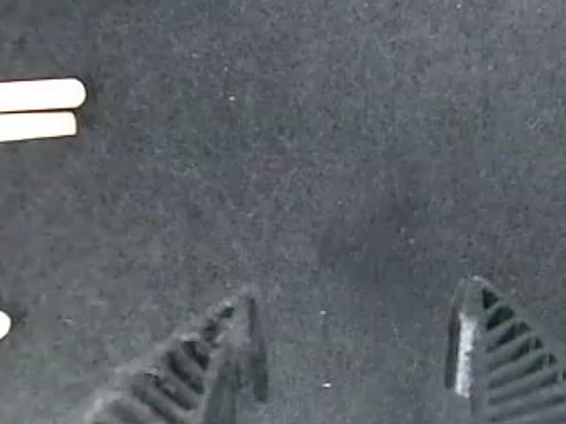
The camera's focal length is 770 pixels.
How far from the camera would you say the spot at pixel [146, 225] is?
About 16.4 cm.
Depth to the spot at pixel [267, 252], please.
About 16.4 cm.
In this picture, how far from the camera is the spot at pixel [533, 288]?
About 16.3 cm.
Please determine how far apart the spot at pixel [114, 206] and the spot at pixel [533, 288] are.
About 9.1 cm.
